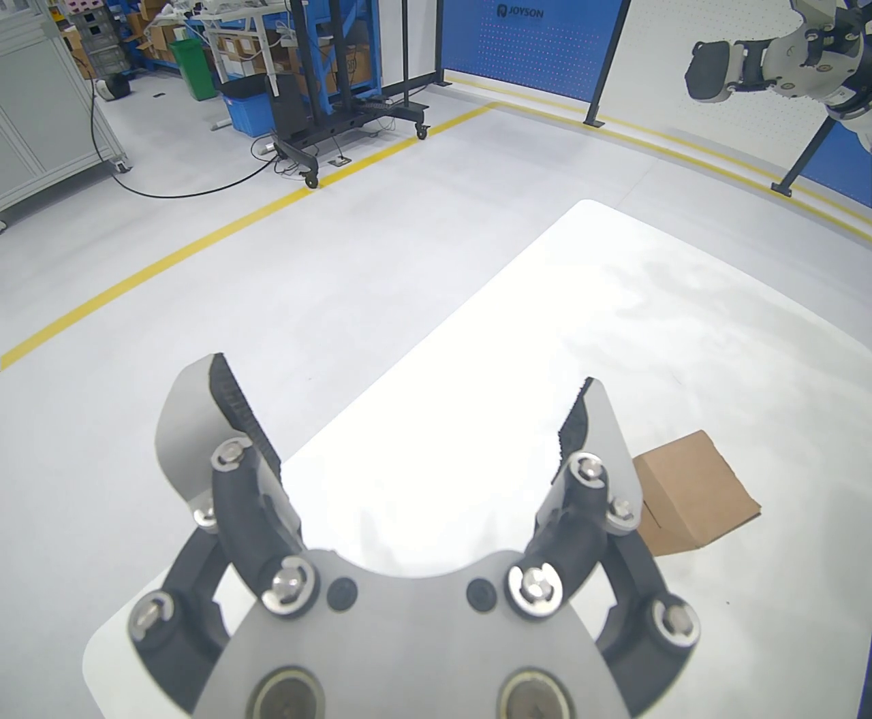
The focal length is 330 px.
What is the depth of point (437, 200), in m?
1.81
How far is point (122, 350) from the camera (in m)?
1.20
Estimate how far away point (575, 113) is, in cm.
256.8
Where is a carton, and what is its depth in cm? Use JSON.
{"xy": [693, 494], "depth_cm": 25.2}
